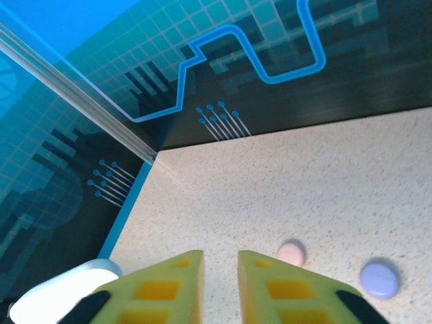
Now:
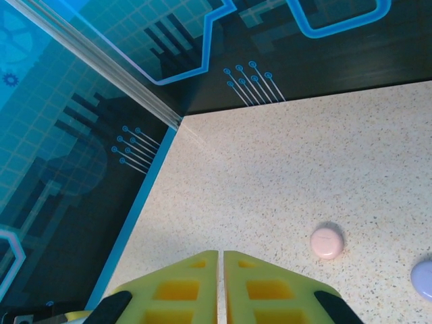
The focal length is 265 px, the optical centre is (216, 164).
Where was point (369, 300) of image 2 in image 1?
hidden
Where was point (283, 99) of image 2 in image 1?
[249, 134]
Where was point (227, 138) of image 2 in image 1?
[200, 170]
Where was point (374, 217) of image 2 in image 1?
[329, 231]
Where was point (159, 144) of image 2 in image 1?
[135, 177]
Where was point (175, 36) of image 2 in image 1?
[153, 80]
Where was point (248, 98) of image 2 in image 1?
[218, 134]
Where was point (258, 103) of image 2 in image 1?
[227, 138]
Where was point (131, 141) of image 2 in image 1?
[107, 175]
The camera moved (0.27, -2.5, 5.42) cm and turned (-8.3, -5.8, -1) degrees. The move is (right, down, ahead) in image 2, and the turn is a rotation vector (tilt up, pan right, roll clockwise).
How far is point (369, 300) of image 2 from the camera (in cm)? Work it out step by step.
Match in image 1: hidden, so can't triangulate
Estimated depth ≈ 35.6 cm
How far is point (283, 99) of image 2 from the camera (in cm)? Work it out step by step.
Match in image 1: (249, 134)
Lens distortion: small
Without the rotation = (249, 134) rotated by (8.3, 5.8, 1) degrees = (279, 94)
Disparity in y = 94 - 99 = -5 px, too small to triangulate
Estimated depth ≈ 63.5 cm
